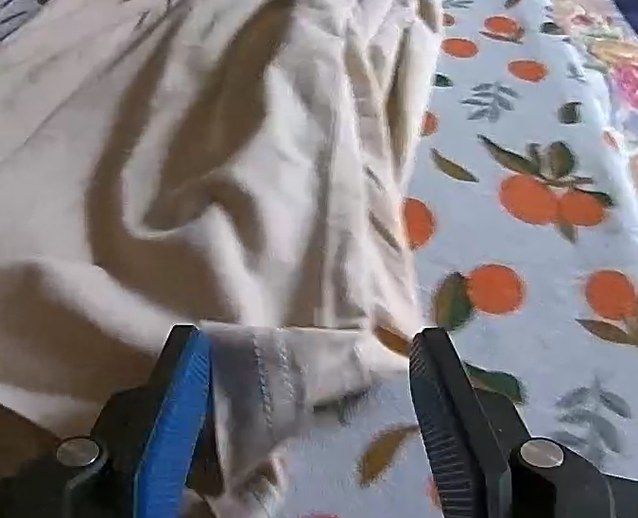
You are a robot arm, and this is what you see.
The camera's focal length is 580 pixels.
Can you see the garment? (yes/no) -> yes
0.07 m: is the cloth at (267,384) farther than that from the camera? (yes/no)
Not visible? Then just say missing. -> yes
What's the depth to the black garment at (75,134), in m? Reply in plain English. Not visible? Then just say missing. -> missing
